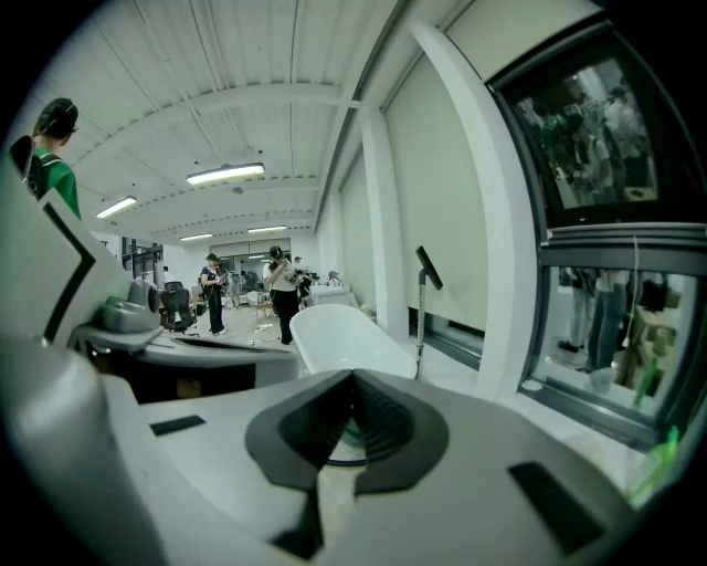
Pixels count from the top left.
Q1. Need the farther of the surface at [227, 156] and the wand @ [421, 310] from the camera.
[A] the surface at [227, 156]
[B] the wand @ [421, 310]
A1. [A] the surface at [227, 156]

